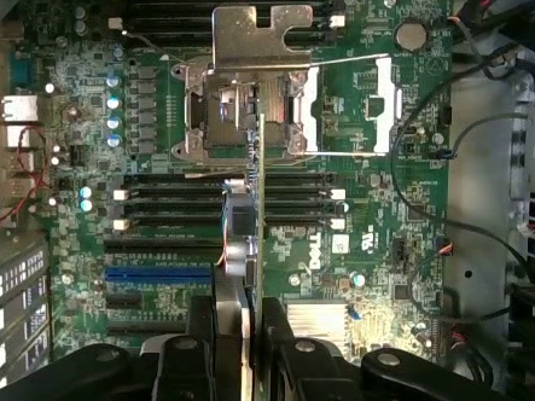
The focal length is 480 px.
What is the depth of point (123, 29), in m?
0.316
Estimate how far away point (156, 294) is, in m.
0.345
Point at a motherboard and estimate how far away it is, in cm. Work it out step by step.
Position in the image: (141, 149)
Endpoints: (13, 170), (446, 170)
Size in pixels = 446 - 13 = 433 px
True size ~ 29.9 cm
Depth = focal length * true size / size in pixels = 480 * 29.9 / 433 = 33.1 cm
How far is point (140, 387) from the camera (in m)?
0.099
